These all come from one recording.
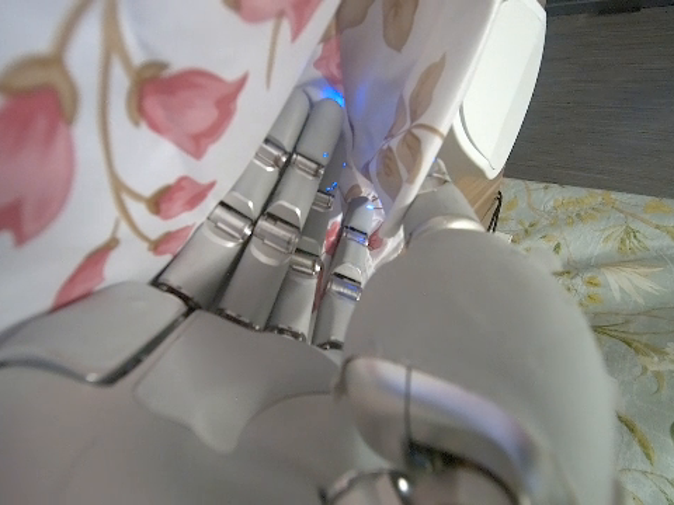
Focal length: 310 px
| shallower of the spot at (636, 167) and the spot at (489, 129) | the spot at (489, 129) |
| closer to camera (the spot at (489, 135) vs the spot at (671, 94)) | the spot at (489, 135) |
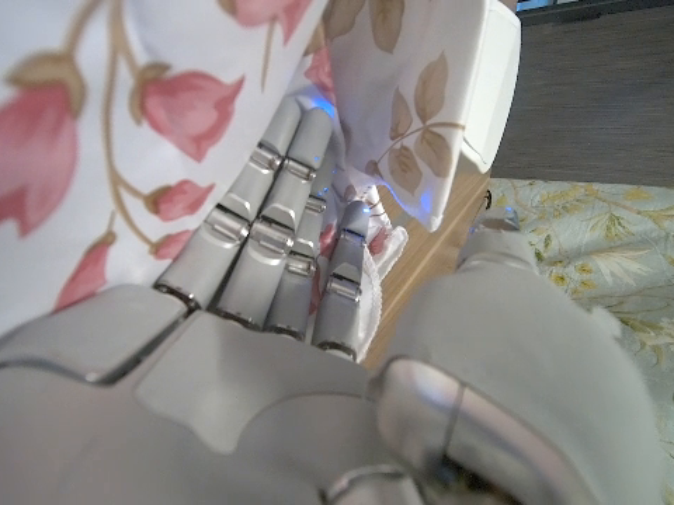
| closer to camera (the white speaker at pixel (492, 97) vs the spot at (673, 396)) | the white speaker at pixel (492, 97) |
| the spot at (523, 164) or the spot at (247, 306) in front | the spot at (247, 306) |
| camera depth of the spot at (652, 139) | 148 cm |
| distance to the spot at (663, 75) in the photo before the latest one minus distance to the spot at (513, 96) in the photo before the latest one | 107 cm |
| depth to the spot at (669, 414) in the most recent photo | 36 cm |
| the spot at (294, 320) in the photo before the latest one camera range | 10 cm |
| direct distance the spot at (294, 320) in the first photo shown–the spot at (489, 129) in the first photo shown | 27 cm |
